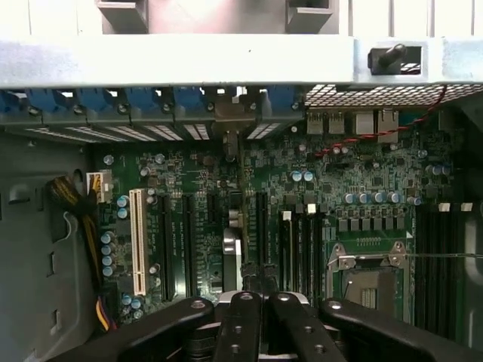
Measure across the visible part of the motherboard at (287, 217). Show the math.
Physical span ≈ 27.3 cm
Endpoints: (99, 217), (415, 217)
Apparent span = 415 − 99 = 316 px
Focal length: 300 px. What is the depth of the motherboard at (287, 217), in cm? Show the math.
Distance from the camera = focal length × physical span ÷ apparent span = 300 × 27.3 ÷ 316 = 25.9 cm
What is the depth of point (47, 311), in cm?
18.3
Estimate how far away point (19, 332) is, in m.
0.158
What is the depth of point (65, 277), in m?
0.204
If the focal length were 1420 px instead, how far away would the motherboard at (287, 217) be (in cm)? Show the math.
Distance from the camera = focal length × physical span ÷ apparent span = 1420 × 27.3 ÷ 316 = 122.7 cm
